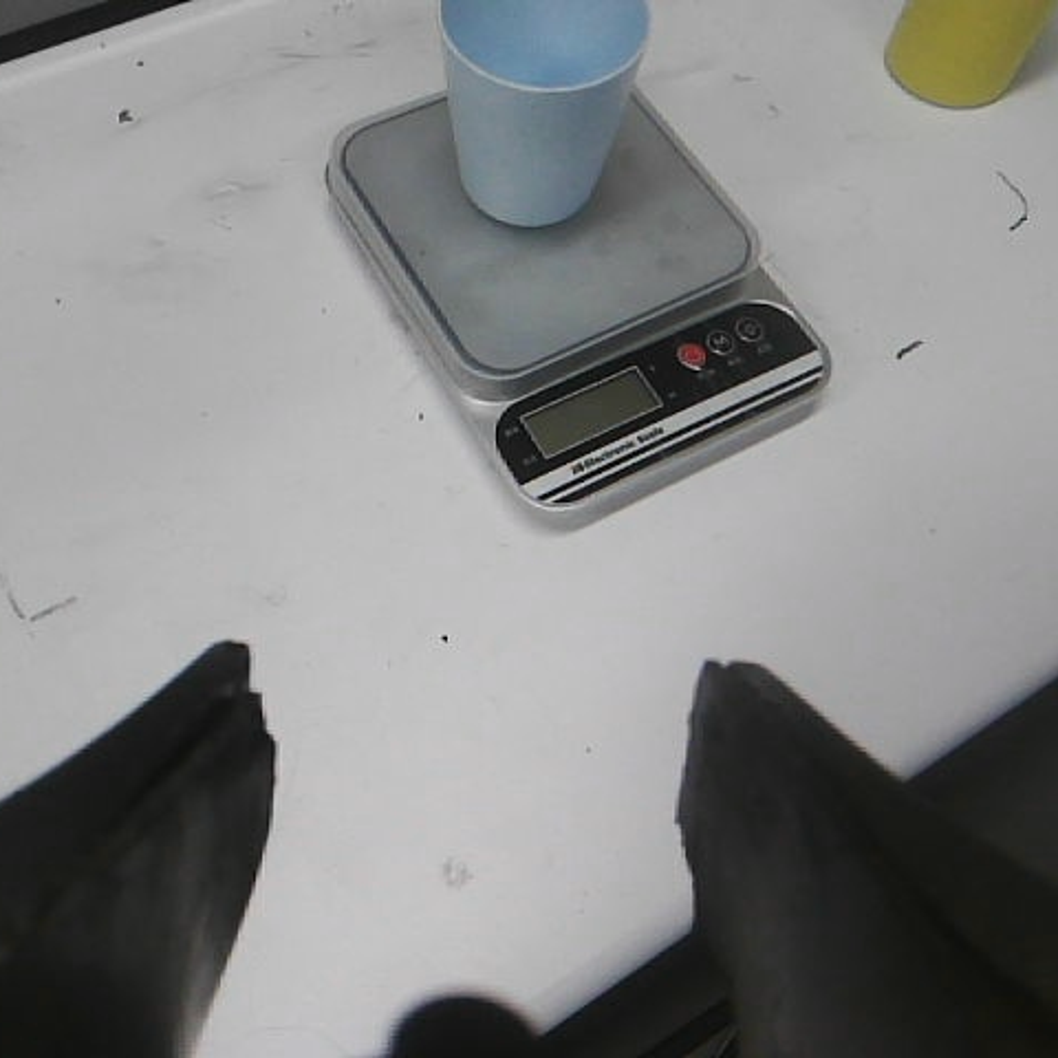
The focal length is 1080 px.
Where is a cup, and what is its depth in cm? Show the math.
Position in the image: (532, 175)
Edge pixels: (450, 113), (622, 113)
Span in pixels = 622 − 450 = 172 px
Actual span ≈ 6.3 cm
Distance from the camera = focal length × actual span / span in pixels = 1080 × 6.3 / 172 = 39.6 cm
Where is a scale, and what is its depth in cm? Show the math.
Position in the image: (616, 347)
Edge pixels: (433, 358), (714, 188)
Span in pixels = √((714 − 433)² + (358 − 188)²) = 328 px
Actual span ≈ 14.3 cm
Distance from the camera = focal length × actual span / span in pixels = 1080 × 14.3 / 328 = 47.1 cm
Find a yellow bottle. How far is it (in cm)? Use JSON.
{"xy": [959, 54], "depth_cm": 52.0}
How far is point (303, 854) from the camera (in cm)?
35.9
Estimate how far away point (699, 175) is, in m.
0.465
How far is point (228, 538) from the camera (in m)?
0.412
